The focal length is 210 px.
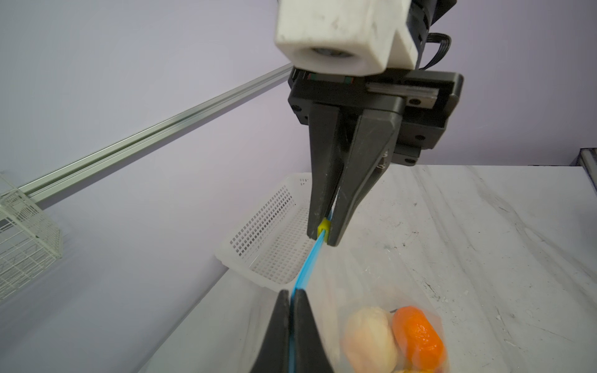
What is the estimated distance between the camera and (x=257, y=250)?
59.9cm

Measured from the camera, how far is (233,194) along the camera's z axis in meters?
0.634

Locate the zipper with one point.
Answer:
(305,268)

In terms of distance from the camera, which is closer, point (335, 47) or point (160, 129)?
point (335, 47)

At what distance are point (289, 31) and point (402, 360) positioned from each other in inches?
13.22

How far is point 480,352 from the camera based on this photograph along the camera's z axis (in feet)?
0.979

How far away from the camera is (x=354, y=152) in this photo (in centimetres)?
12.0

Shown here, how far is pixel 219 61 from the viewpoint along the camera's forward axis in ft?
1.855

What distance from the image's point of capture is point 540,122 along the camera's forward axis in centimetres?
52.9

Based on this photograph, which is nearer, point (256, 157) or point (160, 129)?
point (160, 129)

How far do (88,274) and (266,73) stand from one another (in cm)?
65.7

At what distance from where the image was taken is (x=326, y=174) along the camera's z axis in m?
0.130

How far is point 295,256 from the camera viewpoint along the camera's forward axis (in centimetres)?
55.1

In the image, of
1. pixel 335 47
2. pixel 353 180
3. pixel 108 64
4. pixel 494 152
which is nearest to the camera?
pixel 335 47

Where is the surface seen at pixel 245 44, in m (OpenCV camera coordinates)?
(-0.141, -0.385, 0.622)

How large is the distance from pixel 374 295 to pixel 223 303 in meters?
0.354

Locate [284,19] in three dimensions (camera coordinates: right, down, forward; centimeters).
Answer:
(-0.2, -4.6, 6.3)

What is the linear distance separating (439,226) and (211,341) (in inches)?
22.04
